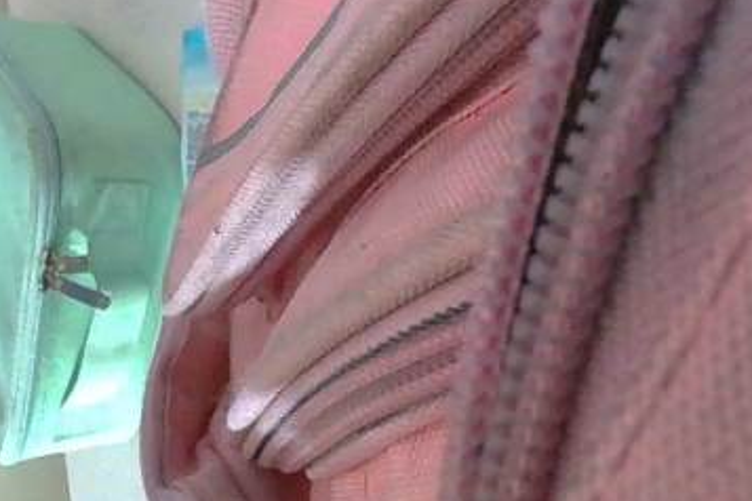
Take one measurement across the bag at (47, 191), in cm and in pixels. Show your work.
True span: about 28.5 cm
Endpoints: (35, 455), (56, 26)
Span in the image = sqrt((56 - 35)^2 + (455 - 26)^2) = 430 px
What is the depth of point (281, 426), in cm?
10.6
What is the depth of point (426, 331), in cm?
8.7
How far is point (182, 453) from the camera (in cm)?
12.9
